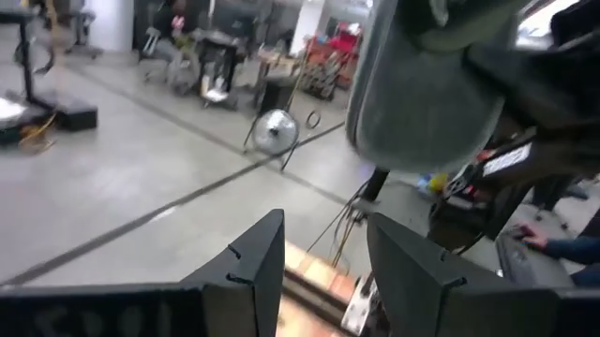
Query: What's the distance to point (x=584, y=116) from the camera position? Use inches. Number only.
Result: 7.1
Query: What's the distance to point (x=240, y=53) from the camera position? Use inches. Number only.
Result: 169.9
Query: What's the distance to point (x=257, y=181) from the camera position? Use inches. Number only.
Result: 115.6
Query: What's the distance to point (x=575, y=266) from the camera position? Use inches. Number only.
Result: 46.3
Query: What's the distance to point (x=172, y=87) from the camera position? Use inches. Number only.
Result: 180.4
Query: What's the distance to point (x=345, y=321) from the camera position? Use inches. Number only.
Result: 28.3
